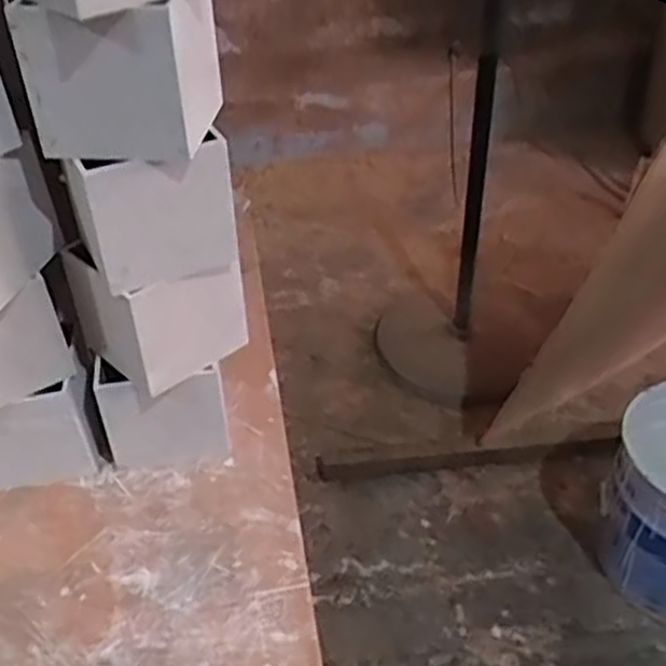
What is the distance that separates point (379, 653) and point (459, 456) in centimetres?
42.3

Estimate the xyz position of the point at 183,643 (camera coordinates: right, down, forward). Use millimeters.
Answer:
(-118, 245, 616)

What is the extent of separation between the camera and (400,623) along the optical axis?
4.436ft

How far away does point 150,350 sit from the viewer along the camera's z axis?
66.3 centimetres

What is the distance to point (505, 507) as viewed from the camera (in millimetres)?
1514

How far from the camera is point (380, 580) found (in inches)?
55.70

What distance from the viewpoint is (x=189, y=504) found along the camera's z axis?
72.5 centimetres

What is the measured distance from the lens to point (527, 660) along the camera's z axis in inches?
50.67

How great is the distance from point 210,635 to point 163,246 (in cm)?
31.3

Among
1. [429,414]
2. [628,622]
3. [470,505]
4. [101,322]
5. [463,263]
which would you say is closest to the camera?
[101,322]

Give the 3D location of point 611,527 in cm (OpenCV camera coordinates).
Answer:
(47.7, 33.3, 134.4)

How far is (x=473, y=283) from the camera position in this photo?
203.5 cm

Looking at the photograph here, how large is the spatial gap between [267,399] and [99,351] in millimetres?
192

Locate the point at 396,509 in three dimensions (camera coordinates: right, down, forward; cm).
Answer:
(12.3, 34.4, 152.6)

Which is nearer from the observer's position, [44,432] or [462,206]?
[44,432]

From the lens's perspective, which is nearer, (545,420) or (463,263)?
(545,420)

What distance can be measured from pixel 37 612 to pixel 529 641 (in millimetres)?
934

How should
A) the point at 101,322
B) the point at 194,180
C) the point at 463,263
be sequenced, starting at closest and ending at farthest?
the point at 194,180 < the point at 101,322 < the point at 463,263

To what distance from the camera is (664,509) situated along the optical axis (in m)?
1.183

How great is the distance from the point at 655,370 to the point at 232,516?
1.399 m

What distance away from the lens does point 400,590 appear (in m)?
1.406

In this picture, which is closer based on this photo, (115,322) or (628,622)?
(115,322)

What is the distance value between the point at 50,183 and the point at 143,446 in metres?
0.260
